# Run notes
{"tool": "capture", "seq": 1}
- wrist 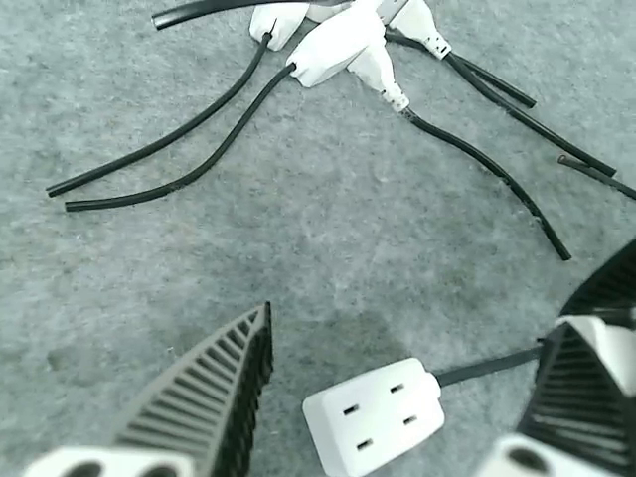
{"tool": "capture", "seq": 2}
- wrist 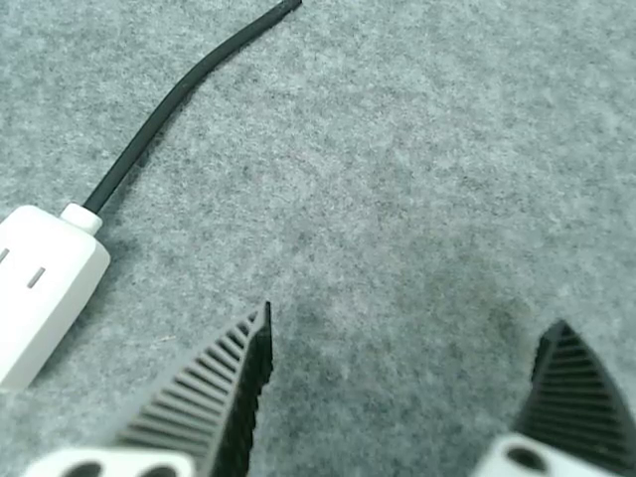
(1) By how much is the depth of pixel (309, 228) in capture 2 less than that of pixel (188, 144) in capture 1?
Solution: 3.9 cm
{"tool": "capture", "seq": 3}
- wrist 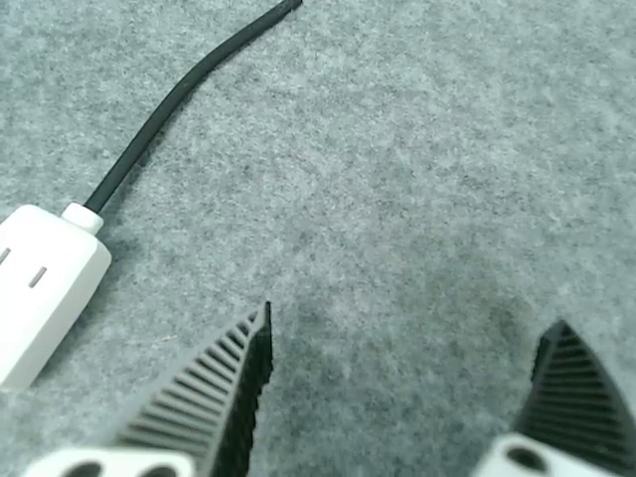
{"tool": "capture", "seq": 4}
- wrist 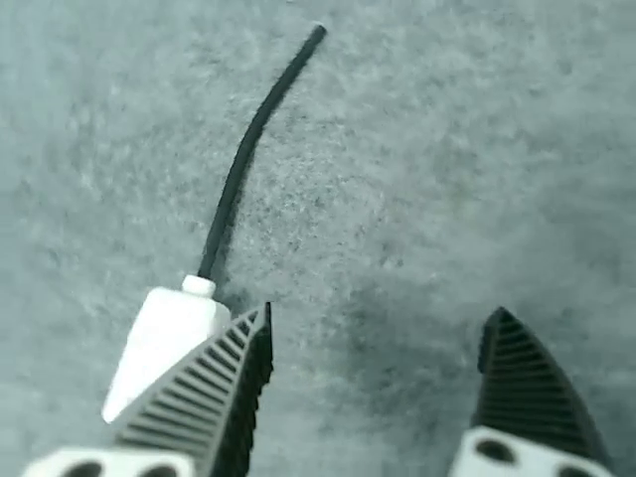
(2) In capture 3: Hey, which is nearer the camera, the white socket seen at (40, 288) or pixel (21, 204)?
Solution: the white socket seen at (40, 288)
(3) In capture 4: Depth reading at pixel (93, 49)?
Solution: ~23.0 cm
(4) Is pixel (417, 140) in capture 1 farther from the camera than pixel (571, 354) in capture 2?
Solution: yes
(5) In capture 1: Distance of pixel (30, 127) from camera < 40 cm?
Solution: yes
